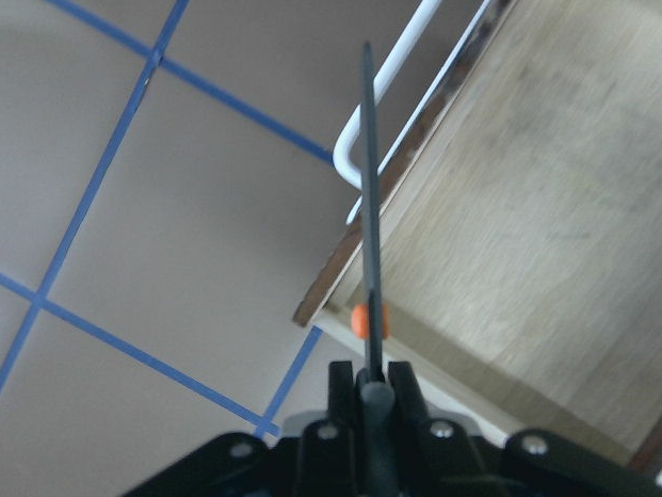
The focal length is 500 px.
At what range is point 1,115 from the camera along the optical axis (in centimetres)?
45.5

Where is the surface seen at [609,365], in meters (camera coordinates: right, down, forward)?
(0.194, 0.081, 0.344)

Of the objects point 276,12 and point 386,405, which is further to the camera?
point 276,12

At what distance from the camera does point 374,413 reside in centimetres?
12.9

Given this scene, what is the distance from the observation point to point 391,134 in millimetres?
428

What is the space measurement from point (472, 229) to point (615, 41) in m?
0.15

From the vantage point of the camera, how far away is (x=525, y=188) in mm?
332

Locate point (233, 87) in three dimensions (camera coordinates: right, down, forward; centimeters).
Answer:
(-8.4, -14.0, 43.4)

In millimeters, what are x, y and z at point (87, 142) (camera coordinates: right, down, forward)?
(-219, -96, 451)

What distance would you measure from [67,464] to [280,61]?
43.8 centimetres

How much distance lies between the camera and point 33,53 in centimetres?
44.5

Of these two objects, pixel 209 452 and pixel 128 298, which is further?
pixel 128 298

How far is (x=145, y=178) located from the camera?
0.45 meters

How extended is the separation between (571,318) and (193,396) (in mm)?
337

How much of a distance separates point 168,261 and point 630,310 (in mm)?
374

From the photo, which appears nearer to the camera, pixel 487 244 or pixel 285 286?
pixel 487 244

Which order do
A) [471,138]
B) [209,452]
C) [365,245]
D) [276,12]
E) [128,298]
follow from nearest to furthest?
[209,452]
[365,245]
[471,138]
[276,12]
[128,298]

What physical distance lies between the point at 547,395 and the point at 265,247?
256 mm

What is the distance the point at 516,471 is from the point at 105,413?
474 millimetres

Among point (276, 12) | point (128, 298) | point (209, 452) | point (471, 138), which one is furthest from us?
point (128, 298)

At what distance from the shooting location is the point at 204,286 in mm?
459

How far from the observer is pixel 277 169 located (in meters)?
0.44

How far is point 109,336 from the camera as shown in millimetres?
472
